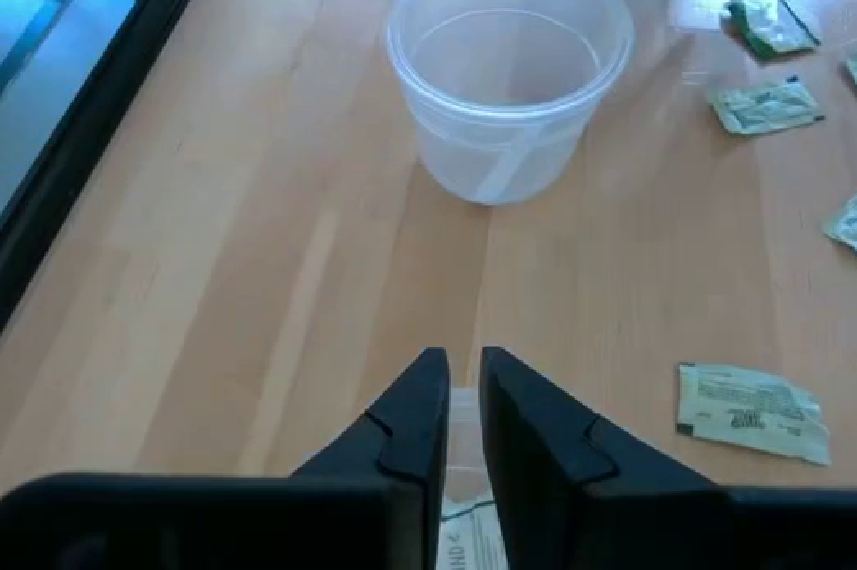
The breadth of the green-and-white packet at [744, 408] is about 3.4 cm.
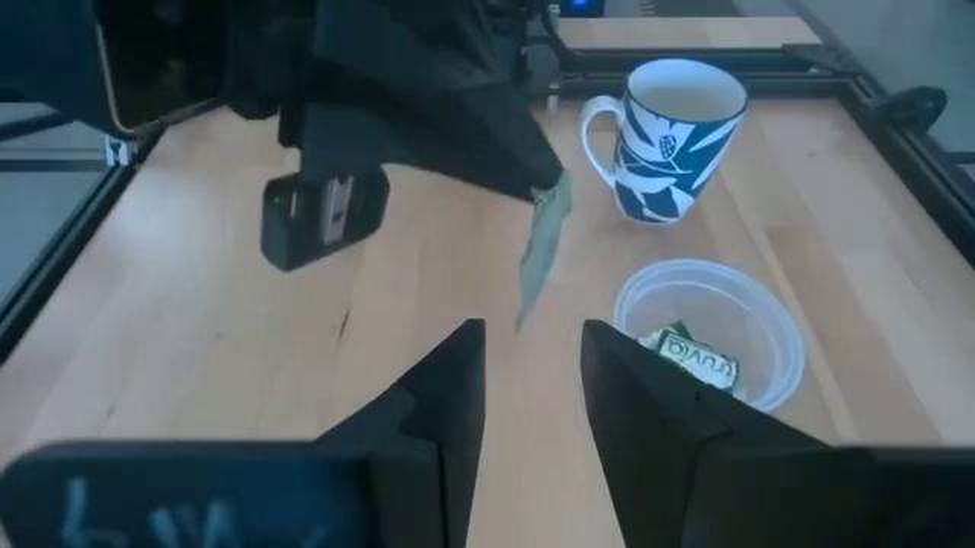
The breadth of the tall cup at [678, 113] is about 9.9 cm.
